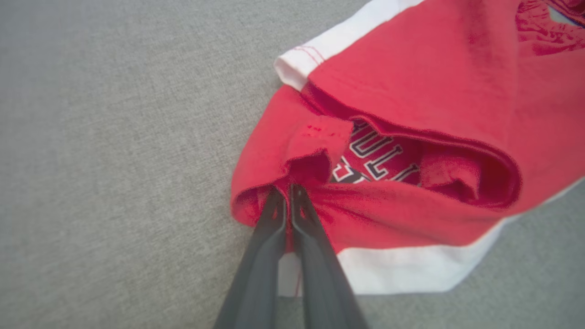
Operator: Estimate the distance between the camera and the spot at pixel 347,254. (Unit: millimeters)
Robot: 94
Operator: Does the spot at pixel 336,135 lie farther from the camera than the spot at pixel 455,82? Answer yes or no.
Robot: no
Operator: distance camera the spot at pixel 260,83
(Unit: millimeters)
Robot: 128
